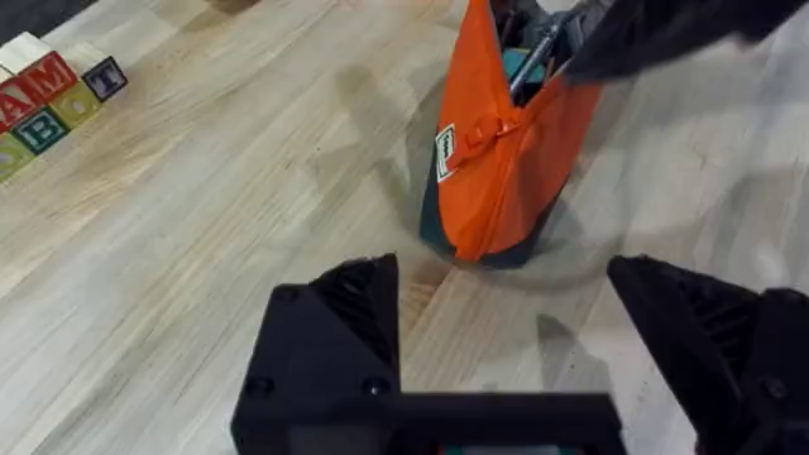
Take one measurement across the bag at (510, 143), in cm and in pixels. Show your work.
Real size ~ 9.4 cm
Endpoints: (440, 117), (572, 166)
Size in pixels = sqrt((572 - 440)**2 + (166 - 117)**2) = 141 px
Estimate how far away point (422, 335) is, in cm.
29.1
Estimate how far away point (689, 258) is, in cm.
32.4
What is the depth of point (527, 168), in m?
0.26
